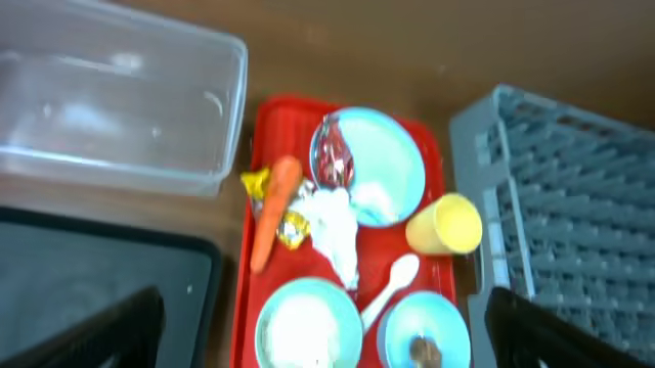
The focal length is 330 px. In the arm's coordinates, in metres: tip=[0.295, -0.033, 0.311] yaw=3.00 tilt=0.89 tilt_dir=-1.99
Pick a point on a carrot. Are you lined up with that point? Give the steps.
Carrot: at (285, 178)
Where the gripper would land, going straight down: (237, 314)
Gap right in the picture: about 0.039 m
Gap up in the picture: about 0.158 m
Picture right, in the arm's axes = (cos(yaw), sin(yaw)) = (cos(3.00), sin(3.00)) = (-0.990, 0.141)
Picture up, in the arm's axes = (-sin(yaw), cos(yaw)) = (-0.141, -0.990)
Move = gap right * picture right + gap up * picture up = 0.039 * (-0.990, 0.141) + 0.158 * (-0.141, -0.990) = (-0.061, -0.151) m
Target = tip + move = (0.295, -0.033) + (-0.061, -0.151) = (0.234, -0.184) m
Distance to move = sqrt((-0.061)^2 + (-0.151)^2) = 0.163 m
Lined up (within 0.02 m)? 0.163 >= 0.02, so no
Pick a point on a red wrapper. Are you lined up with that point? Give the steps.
Red wrapper: at (335, 163)
Where the gripper would land, going straight down: (237, 314)
Gap right in the picture: about 0.110 m
Gap up in the picture: about 0.198 m
Picture right, in the arm's axes = (cos(yaw), sin(yaw)) = (cos(3.00), sin(3.00)) = (-0.990, 0.141)
Picture up, in the arm's axes = (-sin(yaw), cos(yaw)) = (-0.141, -0.990)
Move = gap right * picture right + gap up * picture up = 0.110 * (-0.990, 0.141) + 0.198 * (-0.141, -0.990) = (-0.137, -0.181) m
Target = tip + move = (0.295, -0.033) + (-0.137, -0.181) = (0.158, -0.214) m
Distance to move = sqrt((-0.137)^2 + (-0.181)^2) = 0.227 m
Lined up (within 0.02 m)? 0.227 >= 0.02, so no
